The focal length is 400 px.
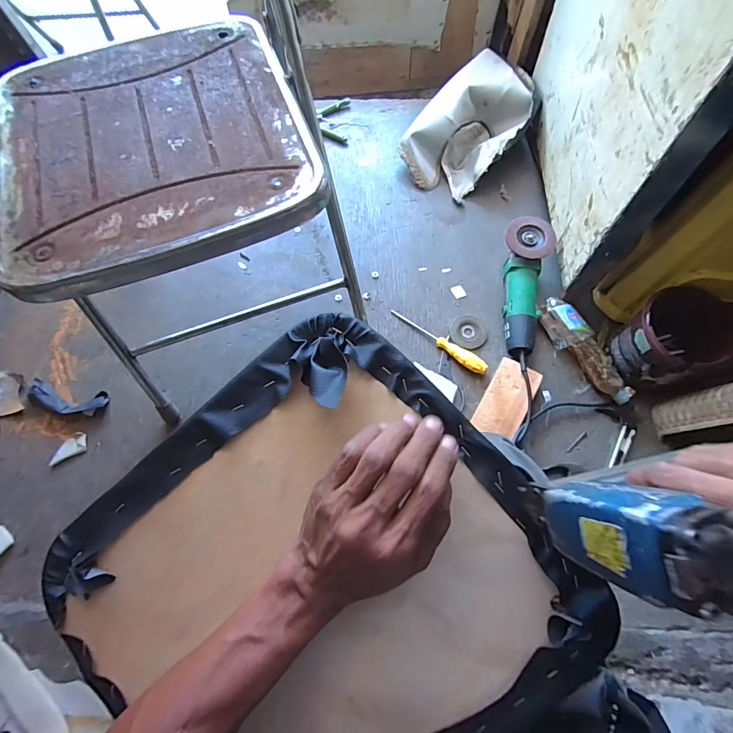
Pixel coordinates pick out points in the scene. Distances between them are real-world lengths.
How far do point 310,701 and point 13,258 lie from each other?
0.51 metres

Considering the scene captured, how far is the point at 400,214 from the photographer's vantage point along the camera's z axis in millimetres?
918

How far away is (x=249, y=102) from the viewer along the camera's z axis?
479 millimetres

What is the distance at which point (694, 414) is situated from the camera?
652mm

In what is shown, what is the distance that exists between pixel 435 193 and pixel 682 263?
0.51 m

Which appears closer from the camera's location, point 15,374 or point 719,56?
point 719,56

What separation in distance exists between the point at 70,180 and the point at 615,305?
0.90 metres

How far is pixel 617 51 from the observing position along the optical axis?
1.911 ft

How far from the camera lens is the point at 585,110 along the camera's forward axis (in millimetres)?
677

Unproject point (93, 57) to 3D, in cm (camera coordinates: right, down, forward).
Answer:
(-37.0, -42.0, 51.6)

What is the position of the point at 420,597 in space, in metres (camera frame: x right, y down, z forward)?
(0.043, 0.184, 0.333)

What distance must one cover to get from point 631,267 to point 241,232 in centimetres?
69.7

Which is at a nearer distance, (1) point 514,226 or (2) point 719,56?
(2) point 719,56

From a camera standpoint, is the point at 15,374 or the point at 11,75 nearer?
the point at 11,75

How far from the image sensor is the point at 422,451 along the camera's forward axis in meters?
0.28

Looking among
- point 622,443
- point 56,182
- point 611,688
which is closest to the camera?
point 611,688

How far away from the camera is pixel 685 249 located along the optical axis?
25.43 inches

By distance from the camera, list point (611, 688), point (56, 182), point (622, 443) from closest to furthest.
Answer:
point (611, 688)
point (56, 182)
point (622, 443)

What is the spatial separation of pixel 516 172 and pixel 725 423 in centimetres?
65.8

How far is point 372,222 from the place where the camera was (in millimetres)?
916

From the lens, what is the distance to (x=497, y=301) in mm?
829

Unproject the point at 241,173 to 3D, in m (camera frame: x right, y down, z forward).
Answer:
(-0.141, -0.220, 0.439)

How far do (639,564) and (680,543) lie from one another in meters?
0.03
